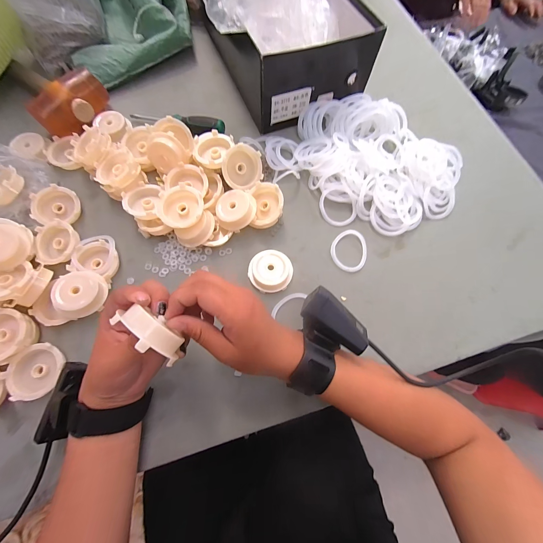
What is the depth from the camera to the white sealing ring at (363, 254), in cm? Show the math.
Edge pixels: (348, 229), (348, 273)
Physical size across the view ≈ 6.2 cm
Size in the image = 273 - 229 = 44 px
Focal length ≈ 250 px
Distance = focal length · physical size / size in the image = 250 · 6.2 / 44 = 35.2 cm
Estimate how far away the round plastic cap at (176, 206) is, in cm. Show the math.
Edge pixels: (155, 207), (203, 207)
Physical size across the view ≈ 6.4 cm
Size in the image = 203 - 155 = 48 px
Distance = focal length · physical size / size in the image = 250 · 6.4 / 48 = 33.3 cm
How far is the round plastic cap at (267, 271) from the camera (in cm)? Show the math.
Edge pixels: (247, 271), (293, 271)
Physical size across the view ≈ 6.1 cm
Size in the image = 293 - 247 = 46 px
Distance = focal length · physical size / size in the image = 250 · 6.1 / 46 = 33.2 cm
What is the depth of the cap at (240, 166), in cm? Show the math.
Edge pixels: (242, 143), (242, 190)
Physical size across the view ≈ 6.5 cm
Size in the image = 190 - 143 = 47 px
Distance = focal length · physical size / size in the image = 250 · 6.5 / 47 = 34.6 cm
